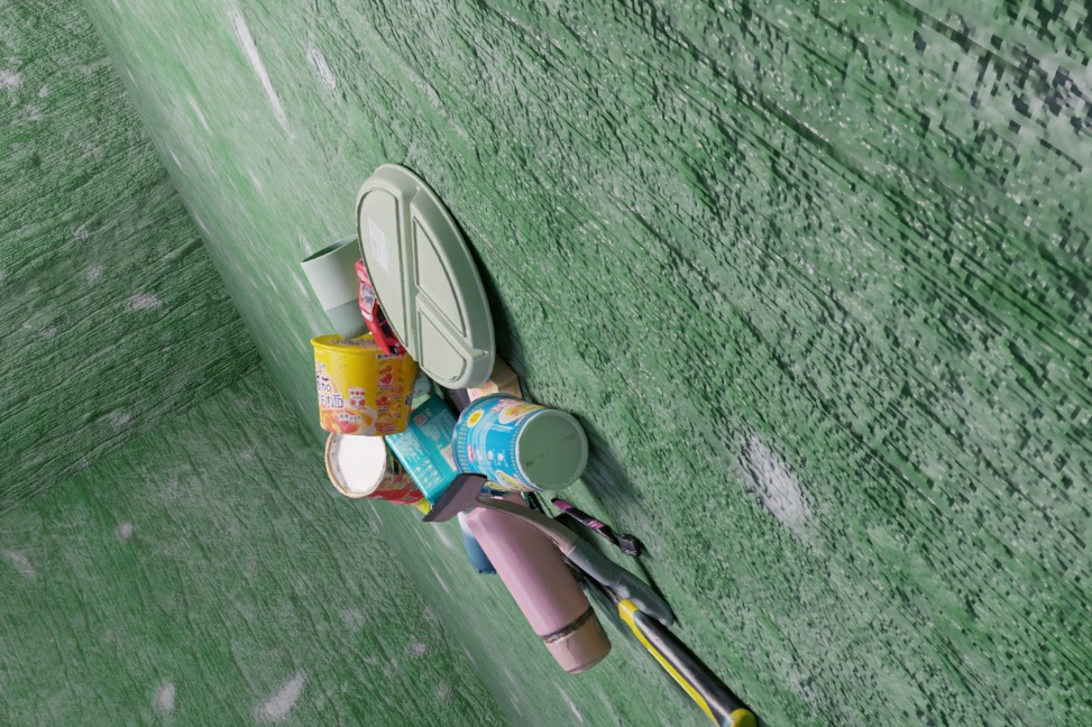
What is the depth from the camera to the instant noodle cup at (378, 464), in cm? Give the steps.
Edges: (328, 477), (419, 488)
Physical size parallel to the image plane ≈ 12.4 cm
Size in pixels = √((419 - 328)² + (488 - 477)²) = 92 px
Focal length ≈ 1030 px
Distance from the camera = focal length · physical size / size in pixels = 1030 · 12.4 / 92 = 138.8 cm
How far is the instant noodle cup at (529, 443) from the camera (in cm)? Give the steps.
Edges: (452, 443), (588, 443)
Physical size parallel to the image plane ≈ 12.2 cm
Size in pixels = 588 - 452 = 136 px
Distance from the camera = focal length · physical size / size in pixels = 1030 · 12.2 / 136 = 92.4 cm
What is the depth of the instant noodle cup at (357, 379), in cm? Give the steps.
Edges: (315, 373), (417, 373)
Physical size parallel to the image plane ≈ 12.5 cm
Size in pixels = 417 - 315 = 102 px
Distance from the camera = focal length · physical size / size in pixels = 1030 · 12.5 / 102 = 126.2 cm
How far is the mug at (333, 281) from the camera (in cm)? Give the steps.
Edges: (326, 246), (365, 332)
Physical size parallel to the image plane ≈ 11.4 cm
Size in pixels = √((365 - 326)² + (332 - 246)²) = 94 px
Distance from the camera = focal length · physical size / size in pixels = 1030 · 11.4 / 94 = 124.9 cm
